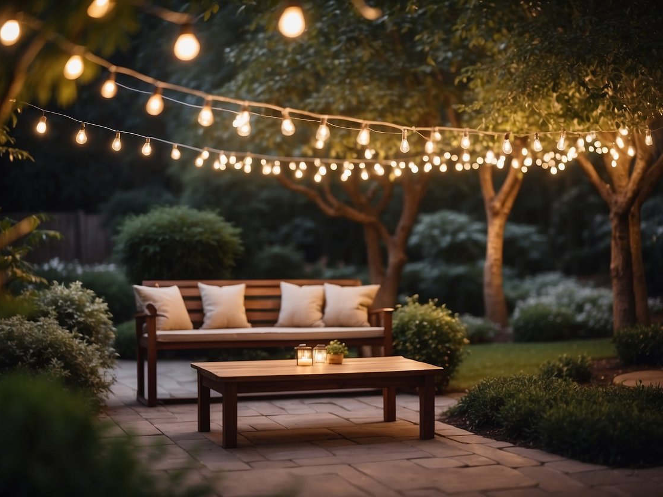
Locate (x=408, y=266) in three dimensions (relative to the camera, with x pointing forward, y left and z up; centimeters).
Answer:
(1587, -153, -35)

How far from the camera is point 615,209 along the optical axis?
8.46 meters

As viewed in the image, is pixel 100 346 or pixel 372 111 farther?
pixel 372 111

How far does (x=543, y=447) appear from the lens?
4776 mm

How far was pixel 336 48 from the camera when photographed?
9743 millimetres

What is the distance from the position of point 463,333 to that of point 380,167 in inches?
74.7

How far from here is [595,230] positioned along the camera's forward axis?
17002 millimetres

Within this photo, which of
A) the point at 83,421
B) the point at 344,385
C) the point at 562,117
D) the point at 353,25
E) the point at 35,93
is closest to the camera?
the point at 83,421

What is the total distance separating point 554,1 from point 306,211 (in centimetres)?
1059

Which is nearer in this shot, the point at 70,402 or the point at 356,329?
the point at 70,402

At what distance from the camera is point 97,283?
11.2m

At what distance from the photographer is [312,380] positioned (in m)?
5.07

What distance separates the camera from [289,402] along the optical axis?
6.82m

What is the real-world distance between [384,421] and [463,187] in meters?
10.9

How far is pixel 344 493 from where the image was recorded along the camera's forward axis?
385 cm

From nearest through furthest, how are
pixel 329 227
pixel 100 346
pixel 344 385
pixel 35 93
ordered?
pixel 35 93 → pixel 344 385 → pixel 100 346 → pixel 329 227

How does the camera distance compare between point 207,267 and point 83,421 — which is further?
point 207,267

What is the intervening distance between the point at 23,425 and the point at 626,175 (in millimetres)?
7208

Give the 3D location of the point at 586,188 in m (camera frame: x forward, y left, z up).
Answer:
(17.49, -5.60, 1.32)

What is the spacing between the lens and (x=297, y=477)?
4170mm

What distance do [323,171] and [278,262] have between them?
506 centimetres

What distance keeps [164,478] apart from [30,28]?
6.65 ft

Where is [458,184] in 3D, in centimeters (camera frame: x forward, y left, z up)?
(1703, -271, 136)
